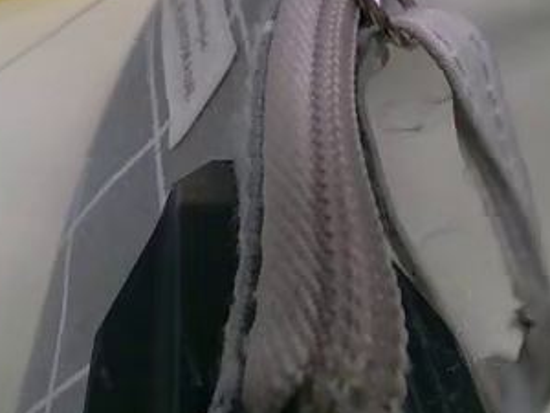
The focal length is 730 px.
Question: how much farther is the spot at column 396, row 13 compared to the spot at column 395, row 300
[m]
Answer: 0.020 m

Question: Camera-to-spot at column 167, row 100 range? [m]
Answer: 0.132 m

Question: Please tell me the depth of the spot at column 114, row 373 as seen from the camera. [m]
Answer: 0.065 m

